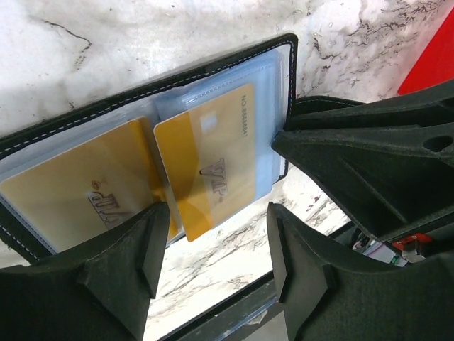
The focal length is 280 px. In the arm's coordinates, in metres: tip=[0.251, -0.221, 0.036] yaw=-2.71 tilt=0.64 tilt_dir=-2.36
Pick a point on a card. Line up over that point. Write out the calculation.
Card: at (207, 142)
Going straight down, the gripper lands at: (205, 197)
Offset right in the image ~ 0.003 m
Offset up in the image ~ 0.035 m
Image right, in the arm's axes = (cos(yaw), sin(yaw)) = (cos(-2.71), sin(-2.71)) = (-0.908, -0.418)
Image up, in the arm's axes = (-sin(yaw), cos(yaw)) = (0.418, -0.908)
Move = offset right * image right + offset up * image up = 0.003 * (-0.908, -0.418) + 0.035 * (0.418, -0.908) = (0.012, -0.033) m
New position = tip + move = (0.251, -0.221) + (0.012, -0.033) = (0.263, -0.254) m
Length of the move = sqrt(0.012**2 + (-0.033)**2) = 0.035 m
Lined up already (within 0.02 m)? 0.035 >= 0.02, so no
